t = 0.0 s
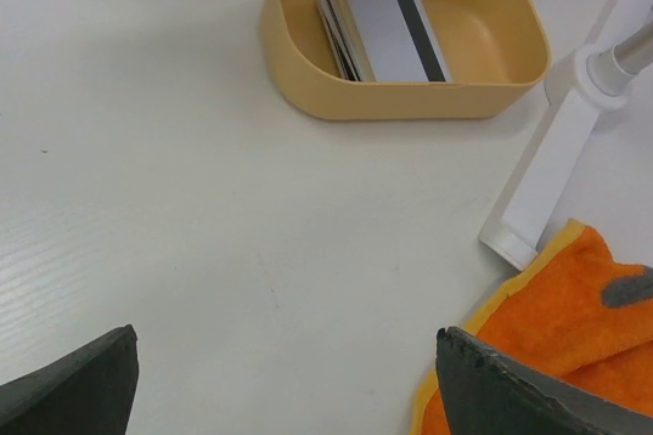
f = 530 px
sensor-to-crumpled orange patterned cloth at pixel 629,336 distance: 0.30 m.
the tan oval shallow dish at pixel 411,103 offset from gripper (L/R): Right 0.08 m.
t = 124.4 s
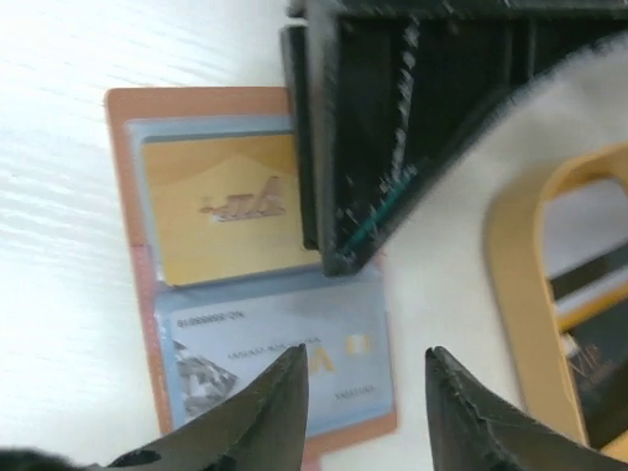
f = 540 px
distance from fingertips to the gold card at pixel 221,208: 0.10 m.
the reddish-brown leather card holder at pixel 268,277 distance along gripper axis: 0.06 m.
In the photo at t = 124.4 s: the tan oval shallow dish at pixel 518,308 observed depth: 0.26 m.
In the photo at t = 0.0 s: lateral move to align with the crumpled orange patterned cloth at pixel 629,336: Right 0.20 m.
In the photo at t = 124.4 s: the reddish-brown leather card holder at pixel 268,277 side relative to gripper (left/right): Left.
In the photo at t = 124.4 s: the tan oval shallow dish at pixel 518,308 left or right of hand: Right.
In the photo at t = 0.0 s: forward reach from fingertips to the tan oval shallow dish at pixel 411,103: 0.21 m.
